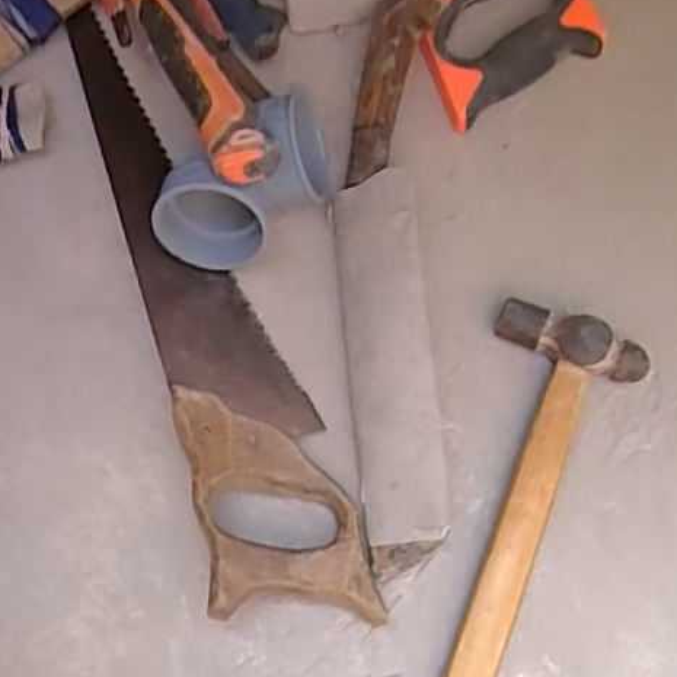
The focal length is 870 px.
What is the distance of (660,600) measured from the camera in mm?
470

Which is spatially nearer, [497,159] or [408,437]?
[408,437]

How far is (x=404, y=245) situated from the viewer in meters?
0.516

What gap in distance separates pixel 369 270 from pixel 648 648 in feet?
0.862

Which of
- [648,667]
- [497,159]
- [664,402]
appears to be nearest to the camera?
[648,667]

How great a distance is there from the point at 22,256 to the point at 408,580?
12.44 inches

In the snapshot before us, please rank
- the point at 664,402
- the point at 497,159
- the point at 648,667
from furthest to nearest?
the point at 497,159
the point at 664,402
the point at 648,667

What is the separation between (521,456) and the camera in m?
0.491

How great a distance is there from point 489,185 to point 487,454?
0.175 metres

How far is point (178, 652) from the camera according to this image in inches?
18.60

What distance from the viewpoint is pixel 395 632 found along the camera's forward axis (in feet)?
1.555

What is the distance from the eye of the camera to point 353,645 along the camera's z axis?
0.471 m

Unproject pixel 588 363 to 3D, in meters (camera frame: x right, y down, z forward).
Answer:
(0.143, 0.014, 0.494)

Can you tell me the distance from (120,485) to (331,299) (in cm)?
16.6

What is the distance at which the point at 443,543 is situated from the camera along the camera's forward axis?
0.481 meters

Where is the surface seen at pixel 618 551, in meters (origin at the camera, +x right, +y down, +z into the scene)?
(0.156, 0.119, 0.480)

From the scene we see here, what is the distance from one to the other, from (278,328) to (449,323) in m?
0.104

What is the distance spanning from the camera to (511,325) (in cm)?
50.4

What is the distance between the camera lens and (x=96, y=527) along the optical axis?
501mm

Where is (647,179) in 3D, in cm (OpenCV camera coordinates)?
(19.9, -10.2, 56.1)

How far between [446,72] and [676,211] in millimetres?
171

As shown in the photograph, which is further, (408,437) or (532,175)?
(532,175)
